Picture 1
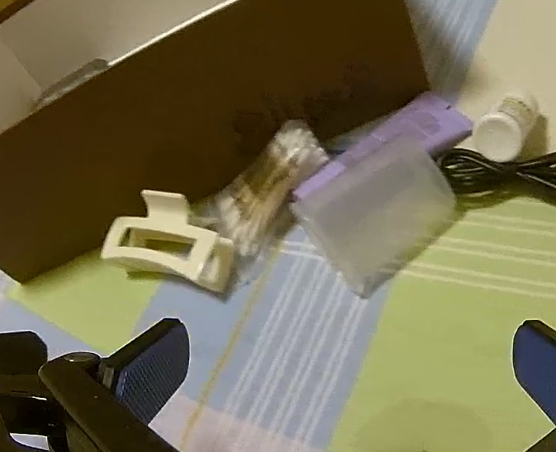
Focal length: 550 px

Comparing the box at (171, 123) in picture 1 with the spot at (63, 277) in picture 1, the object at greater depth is the spot at (63, 277) in picture 1.
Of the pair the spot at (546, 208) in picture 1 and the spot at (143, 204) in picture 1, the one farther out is the spot at (143, 204) in picture 1.
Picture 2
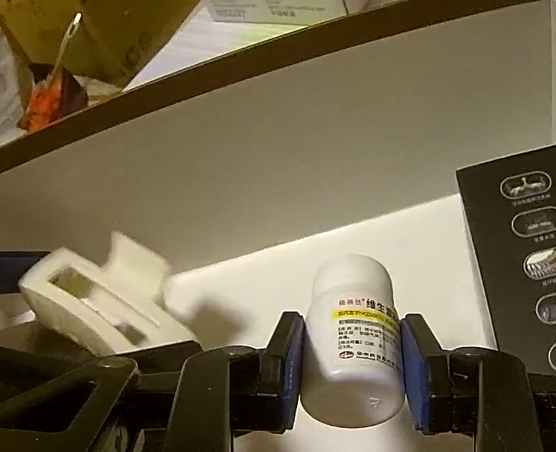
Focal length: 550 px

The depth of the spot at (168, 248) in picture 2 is 28.4 centimetres.
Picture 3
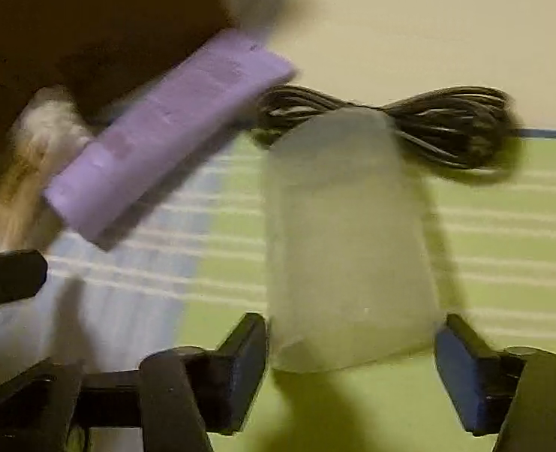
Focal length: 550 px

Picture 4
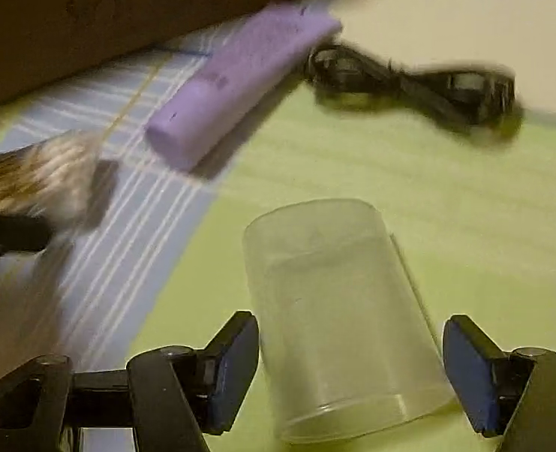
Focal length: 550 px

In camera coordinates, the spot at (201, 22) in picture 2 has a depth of 45.7 centimetres.
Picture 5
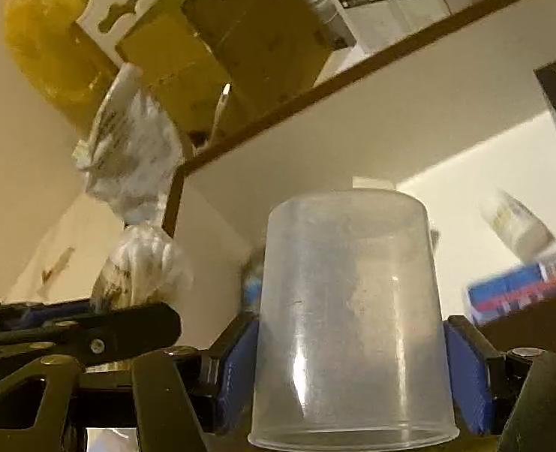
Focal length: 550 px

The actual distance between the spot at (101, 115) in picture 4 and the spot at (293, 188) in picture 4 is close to 11.9 centimetres.
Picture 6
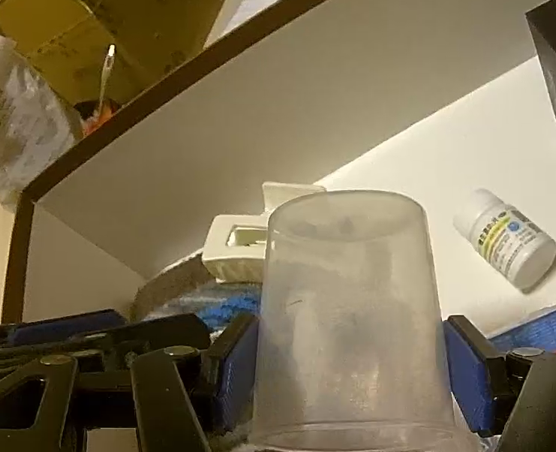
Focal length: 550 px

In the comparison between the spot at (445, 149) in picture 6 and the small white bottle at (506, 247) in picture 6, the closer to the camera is the small white bottle at (506, 247) in picture 6.
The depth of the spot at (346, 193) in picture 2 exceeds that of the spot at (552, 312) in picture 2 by 11.9 centimetres.
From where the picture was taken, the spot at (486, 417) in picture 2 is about 7.3 centimetres away.
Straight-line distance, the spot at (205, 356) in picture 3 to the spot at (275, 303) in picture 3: 3.7 centimetres.
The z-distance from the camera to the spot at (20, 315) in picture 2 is 31.4 centimetres.
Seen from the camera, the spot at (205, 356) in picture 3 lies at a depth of 10.7 centimetres.
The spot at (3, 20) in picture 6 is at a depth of 99.0 centimetres.
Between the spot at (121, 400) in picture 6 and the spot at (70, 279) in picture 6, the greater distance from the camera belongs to the spot at (70, 279) in picture 6.
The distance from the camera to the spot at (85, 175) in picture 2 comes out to 24.1 centimetres.
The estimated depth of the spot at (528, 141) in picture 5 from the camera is 40.3 centimetres.
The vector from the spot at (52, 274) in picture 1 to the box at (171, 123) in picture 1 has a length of 16.5 centimetres.
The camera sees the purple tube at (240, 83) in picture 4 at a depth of 24.0 centimetres.
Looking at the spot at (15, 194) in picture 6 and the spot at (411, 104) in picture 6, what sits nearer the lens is the spot at (411, 104) in picture 6.
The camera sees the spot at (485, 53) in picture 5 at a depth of 37.8 centimetres.
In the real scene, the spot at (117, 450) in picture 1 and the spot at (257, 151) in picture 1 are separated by 29.6 centimetres, point to point.
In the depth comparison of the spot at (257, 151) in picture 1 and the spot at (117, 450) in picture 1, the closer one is the spot at (117, 450) in picture 1.
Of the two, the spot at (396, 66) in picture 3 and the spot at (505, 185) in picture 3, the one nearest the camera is the spot at (505, 185) in picture 3.
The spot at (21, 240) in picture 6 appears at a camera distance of 29.0 centimetres.
